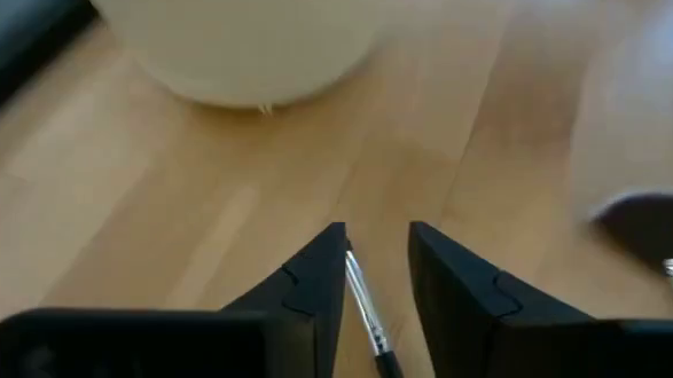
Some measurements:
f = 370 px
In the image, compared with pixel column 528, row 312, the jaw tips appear higher.
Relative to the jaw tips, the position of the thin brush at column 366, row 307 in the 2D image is lower.
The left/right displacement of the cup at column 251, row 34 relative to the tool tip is 44 mm left.
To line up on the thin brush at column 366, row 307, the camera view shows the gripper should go down.
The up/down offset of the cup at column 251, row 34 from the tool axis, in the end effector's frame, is 58 mm up.
